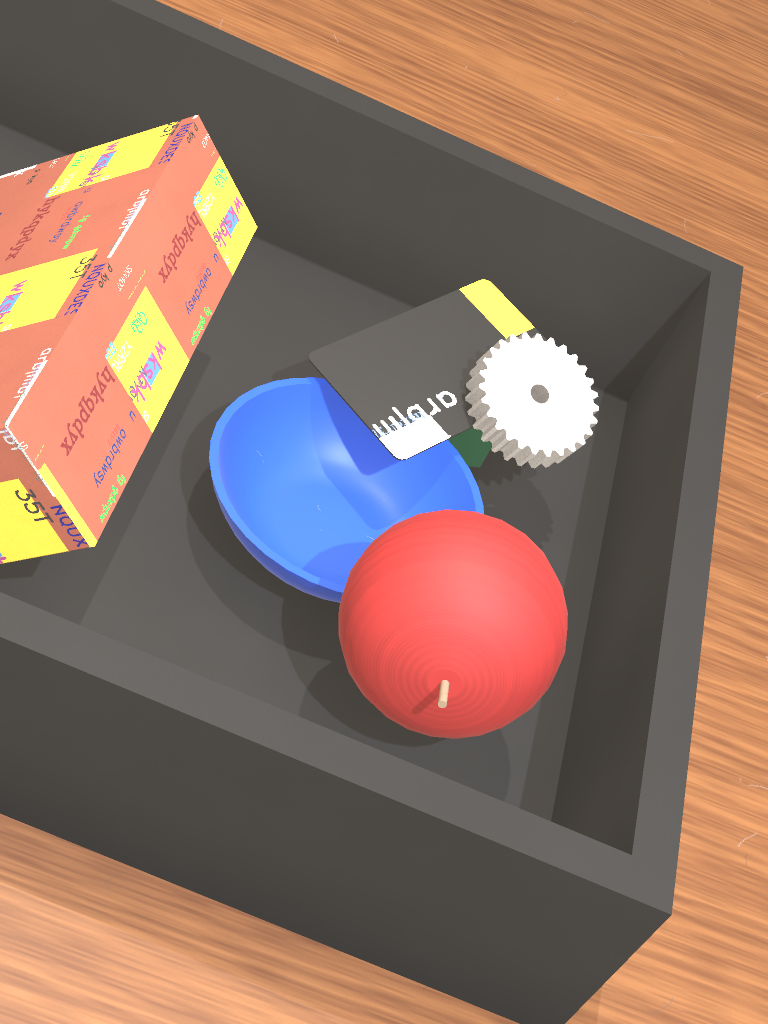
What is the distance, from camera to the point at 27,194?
55.2 cm

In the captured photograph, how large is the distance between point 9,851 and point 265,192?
29.9cm

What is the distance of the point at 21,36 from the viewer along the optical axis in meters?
0.624

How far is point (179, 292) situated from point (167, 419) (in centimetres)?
7.4

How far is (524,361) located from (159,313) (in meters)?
0.137

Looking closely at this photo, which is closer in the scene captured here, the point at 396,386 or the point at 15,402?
the point at 15,402

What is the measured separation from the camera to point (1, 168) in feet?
2.085

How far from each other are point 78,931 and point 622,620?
0.662 feet

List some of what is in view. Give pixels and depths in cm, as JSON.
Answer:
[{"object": "bowl", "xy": [321, 482], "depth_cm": 57.8}]

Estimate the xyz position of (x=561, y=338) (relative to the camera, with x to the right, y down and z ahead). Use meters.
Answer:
(0.072, -0.070, 0.663)

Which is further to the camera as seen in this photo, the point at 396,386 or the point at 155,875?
the point at 396,386

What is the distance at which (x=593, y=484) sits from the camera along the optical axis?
2.082ft

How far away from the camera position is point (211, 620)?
0.526 meters

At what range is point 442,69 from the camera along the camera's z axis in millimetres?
803

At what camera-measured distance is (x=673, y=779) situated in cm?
45.2

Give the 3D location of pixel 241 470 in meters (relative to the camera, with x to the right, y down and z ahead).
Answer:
(-0.048, -0.014, 0.559)

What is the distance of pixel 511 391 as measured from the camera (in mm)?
566

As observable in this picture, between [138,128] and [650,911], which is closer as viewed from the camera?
[650,911]
